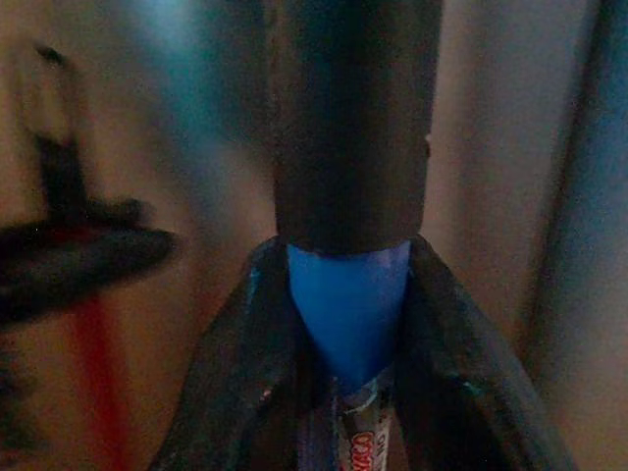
1. how far away is the surface at [410, 366] from the surface at [535, 406]
Give it in centimetres. A rough figure will do.
roughly 2 centimetres
2. how far away is the surface at [486, 375] from the surface at [312, 273]
Give it in centimetres. A rough figure will do.
roughly 3 centimetres
3. how far away is the surface at [402, 331] from the surface at [303, 124]
Give it in centimetres. A rough figure will do.
roughly 4 centimetres
4. Compute the depth of the surface at [312, 273] in camera coordinates. Give it in centimetres. A rough figure will do.
Looks like 6 centimetres.
5. please estimate depth for the surface at [486, 375]
Give it in centimetres. A rough figure will do.
Around 6 centimetres.
6. What's the distance to the surface at [251, 295] from the camera position? Give it in centimetres. A rough figure will do.
7 centimetres.
7. Where along the depth axis is the surface at [303, 124], counting from the camera? Give it in centimetres. A rough figure will do.
6 centimetres, roughly.
